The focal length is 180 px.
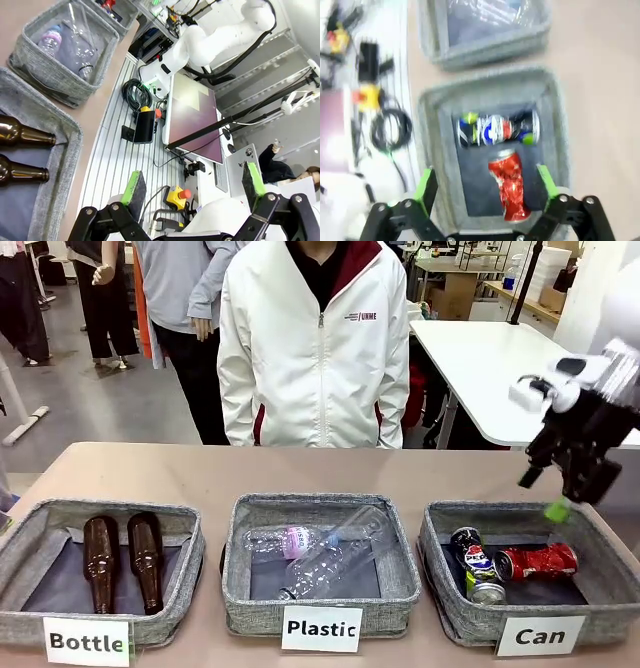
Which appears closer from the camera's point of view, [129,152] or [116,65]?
[116,65]

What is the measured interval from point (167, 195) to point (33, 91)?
25.05 inches

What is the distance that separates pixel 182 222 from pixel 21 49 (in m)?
0.828

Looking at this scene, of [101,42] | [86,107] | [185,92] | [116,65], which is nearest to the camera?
[86,107]

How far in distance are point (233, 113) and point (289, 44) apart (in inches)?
69.60

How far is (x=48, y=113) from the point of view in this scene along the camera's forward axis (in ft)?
0.991

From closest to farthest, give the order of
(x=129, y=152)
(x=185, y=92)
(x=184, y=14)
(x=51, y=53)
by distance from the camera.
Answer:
(x=51, y=53)
(x=129, y=152)
(x=185, y=92)
(x=184, y=14)

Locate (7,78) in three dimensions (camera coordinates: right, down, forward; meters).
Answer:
(-0.268, -0.079, 0.228)

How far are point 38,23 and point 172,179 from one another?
774mm

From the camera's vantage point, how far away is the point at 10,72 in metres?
0.226

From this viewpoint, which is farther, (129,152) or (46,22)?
(129,152)

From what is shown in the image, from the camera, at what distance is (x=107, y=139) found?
2.033ft

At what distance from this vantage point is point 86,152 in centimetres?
38.6

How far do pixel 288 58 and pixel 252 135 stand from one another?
61.87 inches

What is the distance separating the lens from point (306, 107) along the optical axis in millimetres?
2040

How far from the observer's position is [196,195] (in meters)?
0.785

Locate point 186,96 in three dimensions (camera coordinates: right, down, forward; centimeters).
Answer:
(15.8, -15.8, 106.8)

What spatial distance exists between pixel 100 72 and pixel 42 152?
0.733 ft

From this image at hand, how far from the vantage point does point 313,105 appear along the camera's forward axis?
76.81 inches

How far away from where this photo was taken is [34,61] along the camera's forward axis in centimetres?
27.7

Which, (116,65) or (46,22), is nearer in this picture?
(46,22)

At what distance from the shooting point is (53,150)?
0.315 meters

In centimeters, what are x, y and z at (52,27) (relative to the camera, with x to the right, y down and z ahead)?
(-30.6, -27.2, 40.1)
